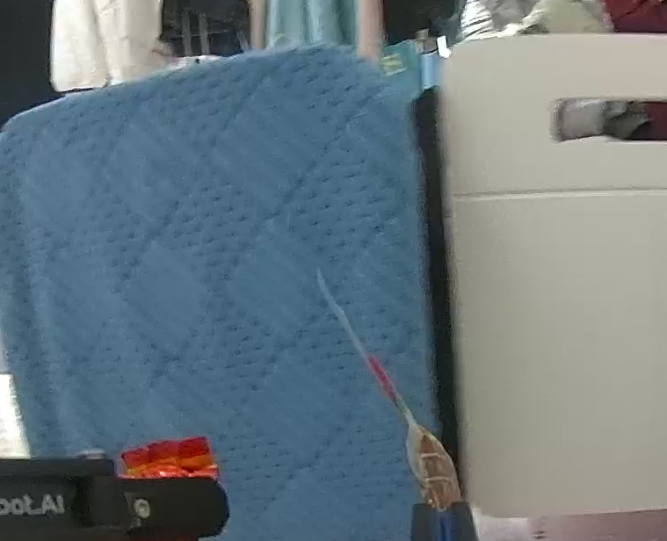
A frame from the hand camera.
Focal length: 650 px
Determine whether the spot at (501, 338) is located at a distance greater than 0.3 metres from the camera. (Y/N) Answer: Y
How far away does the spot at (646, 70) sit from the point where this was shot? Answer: Approx. 0.390 metres
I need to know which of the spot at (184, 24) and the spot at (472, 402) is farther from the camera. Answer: The spot at (184, 24)
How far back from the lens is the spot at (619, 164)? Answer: Approx. 0.401 metres
